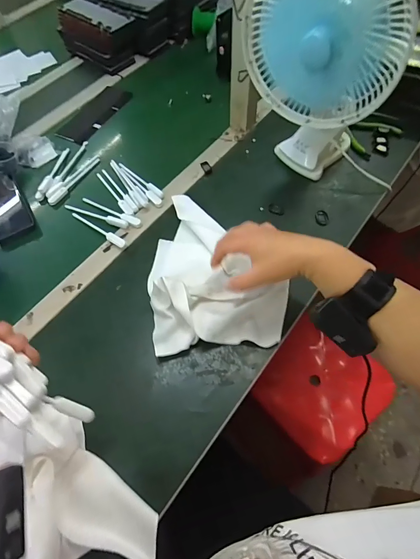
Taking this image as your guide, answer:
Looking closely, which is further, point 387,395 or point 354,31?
point 387,395

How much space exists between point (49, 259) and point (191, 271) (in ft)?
0.884

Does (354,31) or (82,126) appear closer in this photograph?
(354,31)

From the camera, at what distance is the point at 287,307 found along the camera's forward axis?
46.2cm

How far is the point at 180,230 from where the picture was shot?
0.542 metres

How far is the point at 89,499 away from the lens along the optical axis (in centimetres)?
33.3

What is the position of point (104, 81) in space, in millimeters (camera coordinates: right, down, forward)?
(-270, -504, 808)

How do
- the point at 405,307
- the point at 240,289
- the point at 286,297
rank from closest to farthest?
the point at 405,307 → the point at 240,289 → the point at 286,297

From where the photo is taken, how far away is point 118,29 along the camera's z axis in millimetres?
749

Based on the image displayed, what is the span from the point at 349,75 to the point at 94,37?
0.633m

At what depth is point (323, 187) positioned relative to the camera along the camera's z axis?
59.2 centimetres

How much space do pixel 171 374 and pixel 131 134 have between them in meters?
0.563

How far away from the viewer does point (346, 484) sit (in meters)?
0.988

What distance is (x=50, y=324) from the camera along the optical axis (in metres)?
0.476

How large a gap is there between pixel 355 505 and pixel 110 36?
1449 mm

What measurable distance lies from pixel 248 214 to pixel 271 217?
0.041 meters

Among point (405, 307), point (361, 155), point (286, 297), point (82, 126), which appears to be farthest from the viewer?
point (82, 126)

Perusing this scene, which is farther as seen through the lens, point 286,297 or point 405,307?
point 286,297

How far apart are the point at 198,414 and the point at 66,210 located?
0.445 metres

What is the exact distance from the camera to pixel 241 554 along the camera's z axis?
10.92 inches

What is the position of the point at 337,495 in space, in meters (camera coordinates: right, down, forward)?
(0.406, 0.694, 0.988)

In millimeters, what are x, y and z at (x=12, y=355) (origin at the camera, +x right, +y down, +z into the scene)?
(-177, 68, 269)

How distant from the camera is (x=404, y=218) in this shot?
1.073 meters
